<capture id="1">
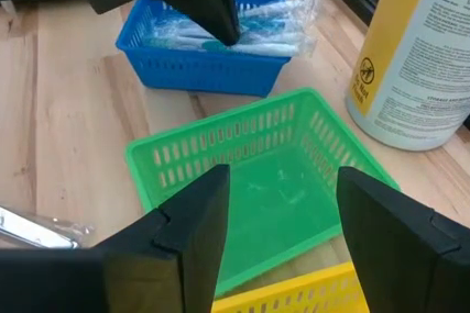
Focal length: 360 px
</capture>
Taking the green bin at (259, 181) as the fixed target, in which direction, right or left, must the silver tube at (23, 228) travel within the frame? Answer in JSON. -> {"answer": "right"}
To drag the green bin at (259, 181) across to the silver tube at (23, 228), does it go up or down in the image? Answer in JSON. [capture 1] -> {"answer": "down"}
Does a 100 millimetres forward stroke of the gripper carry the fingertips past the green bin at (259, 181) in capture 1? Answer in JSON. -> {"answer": false}
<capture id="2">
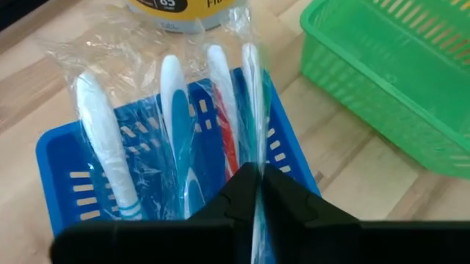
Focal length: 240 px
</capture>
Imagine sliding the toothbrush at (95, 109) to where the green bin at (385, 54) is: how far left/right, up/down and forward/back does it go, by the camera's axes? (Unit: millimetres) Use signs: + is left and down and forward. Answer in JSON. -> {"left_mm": -180, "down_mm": -53, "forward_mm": 87}
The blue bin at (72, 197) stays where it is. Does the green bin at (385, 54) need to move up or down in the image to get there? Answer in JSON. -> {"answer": "down"}
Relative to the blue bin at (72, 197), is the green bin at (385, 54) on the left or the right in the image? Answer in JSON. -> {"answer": "right"}
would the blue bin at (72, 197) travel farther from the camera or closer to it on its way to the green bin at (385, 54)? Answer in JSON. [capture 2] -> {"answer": "farther"}
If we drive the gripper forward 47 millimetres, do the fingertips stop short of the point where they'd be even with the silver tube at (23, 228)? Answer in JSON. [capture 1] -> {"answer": true}
